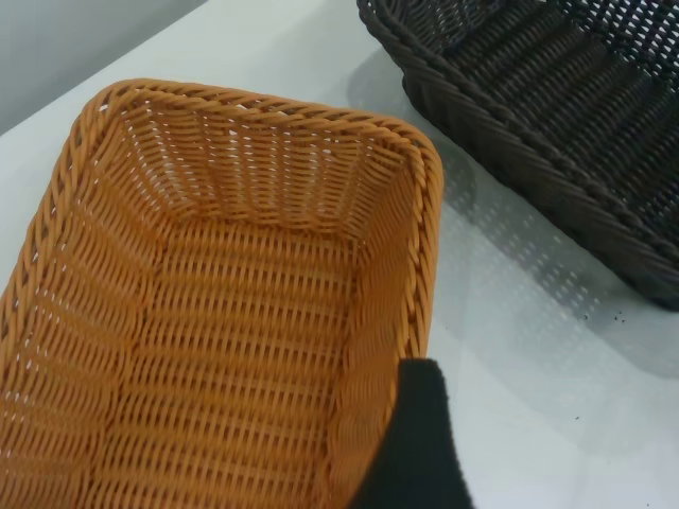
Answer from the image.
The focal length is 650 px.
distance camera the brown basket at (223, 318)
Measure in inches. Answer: About 14.8in
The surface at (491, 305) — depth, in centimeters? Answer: About 39.2cm
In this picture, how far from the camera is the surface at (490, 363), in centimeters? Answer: About 37.8cm
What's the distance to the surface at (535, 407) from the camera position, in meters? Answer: About 0.368m
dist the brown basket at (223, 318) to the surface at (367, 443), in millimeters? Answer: About 123mm
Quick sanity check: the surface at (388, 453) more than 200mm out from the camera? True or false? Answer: False
